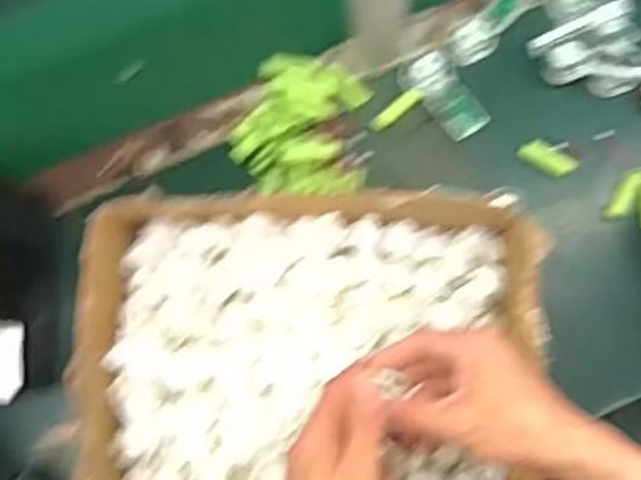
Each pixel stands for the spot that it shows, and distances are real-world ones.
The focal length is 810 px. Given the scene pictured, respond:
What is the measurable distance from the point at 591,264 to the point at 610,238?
0.105ft

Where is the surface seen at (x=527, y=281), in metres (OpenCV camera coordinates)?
(0.171, 0.034, 0.657)

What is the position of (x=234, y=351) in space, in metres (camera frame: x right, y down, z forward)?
(-0.071, 0.095, 0.707)

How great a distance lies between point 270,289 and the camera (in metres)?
0.725

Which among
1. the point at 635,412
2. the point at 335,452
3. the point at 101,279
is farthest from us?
the point at 635,412

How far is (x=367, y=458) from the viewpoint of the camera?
1.628 feet

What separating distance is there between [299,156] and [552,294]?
0.930 ft

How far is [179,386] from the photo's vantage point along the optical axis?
700mm

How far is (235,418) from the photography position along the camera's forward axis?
692 millimetres

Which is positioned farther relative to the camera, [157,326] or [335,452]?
[157,326]

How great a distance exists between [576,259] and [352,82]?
283 mm

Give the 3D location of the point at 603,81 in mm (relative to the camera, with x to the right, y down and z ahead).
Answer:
(278, -157, 784)

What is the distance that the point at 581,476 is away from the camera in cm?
47.5

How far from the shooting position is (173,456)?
70.2 cm

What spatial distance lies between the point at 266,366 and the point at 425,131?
0.924 ft

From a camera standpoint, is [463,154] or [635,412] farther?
[635,412]

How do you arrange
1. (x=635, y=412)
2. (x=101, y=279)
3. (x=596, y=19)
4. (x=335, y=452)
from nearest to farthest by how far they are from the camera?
(x=335, y=452) → (x=101, y=279) → (x=596, y=19) → (x=635, y=412)

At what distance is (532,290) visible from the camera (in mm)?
650

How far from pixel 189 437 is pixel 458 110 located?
0.397 meters

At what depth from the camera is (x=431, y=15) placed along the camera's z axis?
84.9 centimetres

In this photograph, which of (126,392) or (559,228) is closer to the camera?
(126,392)

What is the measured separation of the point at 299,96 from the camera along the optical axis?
0.801m

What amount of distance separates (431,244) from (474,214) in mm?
65
